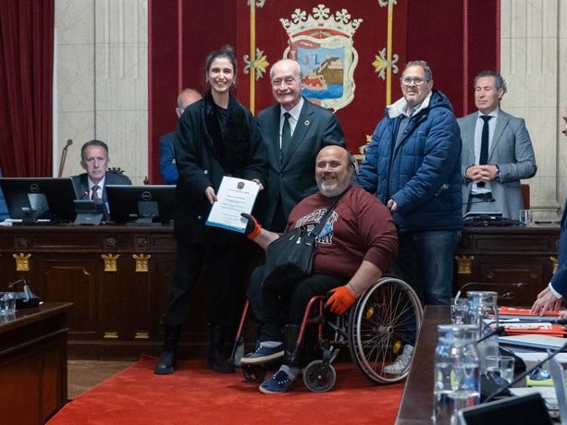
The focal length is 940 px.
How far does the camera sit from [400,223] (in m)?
4.89

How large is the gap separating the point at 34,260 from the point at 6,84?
2.81m

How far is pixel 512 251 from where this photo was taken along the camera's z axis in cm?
537

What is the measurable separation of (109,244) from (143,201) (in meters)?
0.33

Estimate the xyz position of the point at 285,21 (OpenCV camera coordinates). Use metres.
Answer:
(0.02, -1.61, 7.90)

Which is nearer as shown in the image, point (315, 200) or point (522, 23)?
point (315, 200)

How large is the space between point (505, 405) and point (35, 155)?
7.09m

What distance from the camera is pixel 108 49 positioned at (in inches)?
314

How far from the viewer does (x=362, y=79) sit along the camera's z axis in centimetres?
782

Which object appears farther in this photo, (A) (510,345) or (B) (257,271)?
(B) (257,271)

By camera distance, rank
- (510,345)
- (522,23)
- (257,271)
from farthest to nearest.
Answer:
1. (522,23)
2. (257,271)
3. (510,345)

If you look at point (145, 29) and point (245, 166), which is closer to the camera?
point (245, 166)

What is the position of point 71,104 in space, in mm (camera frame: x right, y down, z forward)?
(-1810, -921, 8026)

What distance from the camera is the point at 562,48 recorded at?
7.55 m

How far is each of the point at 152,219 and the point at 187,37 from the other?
2641 millimetres

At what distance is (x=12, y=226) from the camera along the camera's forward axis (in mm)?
5743

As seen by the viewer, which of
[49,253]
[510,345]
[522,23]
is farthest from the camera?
[522,23]

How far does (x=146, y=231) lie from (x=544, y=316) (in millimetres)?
3061

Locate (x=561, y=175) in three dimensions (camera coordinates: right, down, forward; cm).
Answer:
(223, -30, 751)

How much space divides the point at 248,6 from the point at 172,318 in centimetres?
367

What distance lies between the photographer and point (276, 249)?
4.54m

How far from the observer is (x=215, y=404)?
4.22m

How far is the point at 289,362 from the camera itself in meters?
4.40
